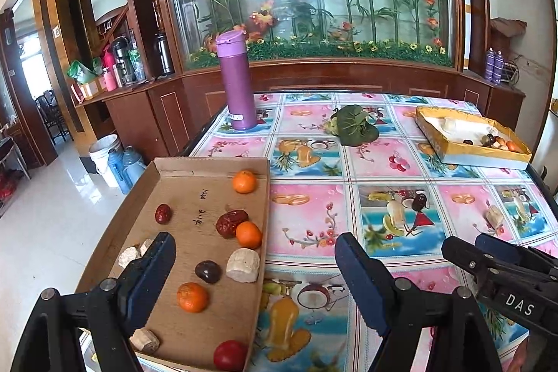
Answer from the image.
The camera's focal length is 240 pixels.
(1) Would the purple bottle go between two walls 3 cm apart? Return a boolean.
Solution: False
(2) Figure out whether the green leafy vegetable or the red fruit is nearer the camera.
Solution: The red fruit
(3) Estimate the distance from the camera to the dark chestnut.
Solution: Around 23.0 cm
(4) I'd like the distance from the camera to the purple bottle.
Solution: Around 47.4 cm
